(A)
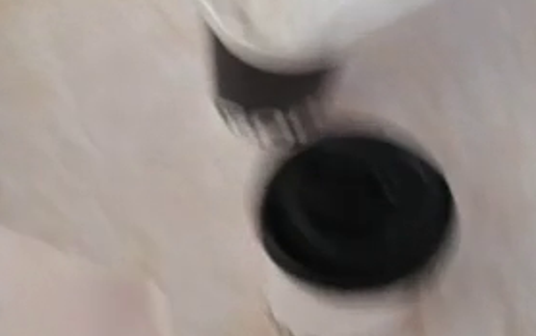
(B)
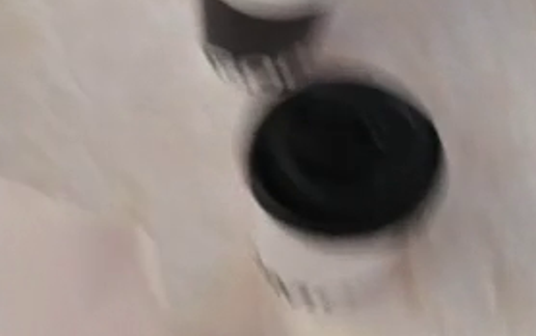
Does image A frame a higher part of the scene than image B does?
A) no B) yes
B
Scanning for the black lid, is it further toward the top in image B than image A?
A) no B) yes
B
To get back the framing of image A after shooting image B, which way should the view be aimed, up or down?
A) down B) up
B
